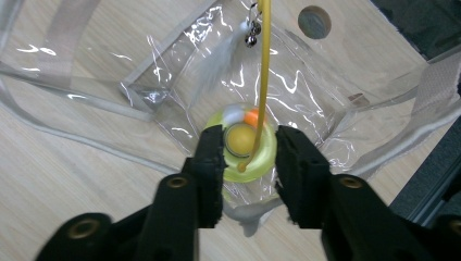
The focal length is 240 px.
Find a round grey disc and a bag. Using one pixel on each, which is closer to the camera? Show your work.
Round grey disc: at (314, 22), depth ≈ 33.1 cm
Bag: at (164, 91), depth ≈ 29.8 cm
Depths: 29.8 < 33.1
Answer: bag
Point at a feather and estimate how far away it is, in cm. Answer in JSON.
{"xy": [217, 65], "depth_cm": 30.8}
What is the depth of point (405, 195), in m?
0.999
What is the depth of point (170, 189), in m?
0.067
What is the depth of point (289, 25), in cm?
32.4
